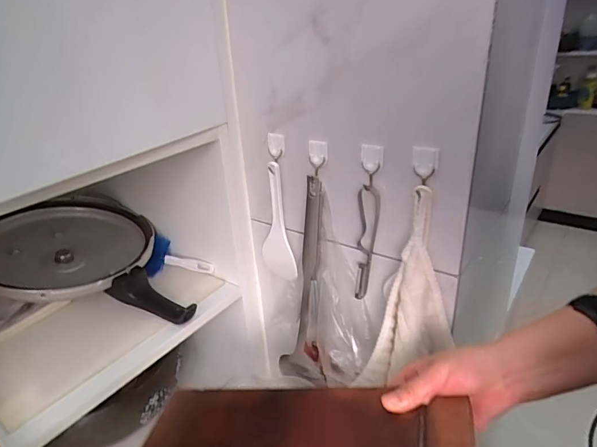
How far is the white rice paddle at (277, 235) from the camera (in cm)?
61.5
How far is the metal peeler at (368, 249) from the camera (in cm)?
53.0
